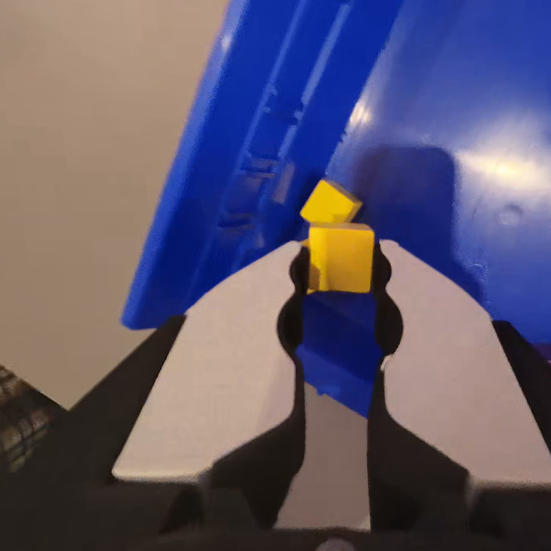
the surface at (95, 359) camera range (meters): 0.31
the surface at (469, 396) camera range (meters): 0.07
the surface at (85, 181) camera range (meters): 0.28
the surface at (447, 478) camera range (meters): 0.06
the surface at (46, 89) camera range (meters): 0.28
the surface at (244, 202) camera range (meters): 0.17
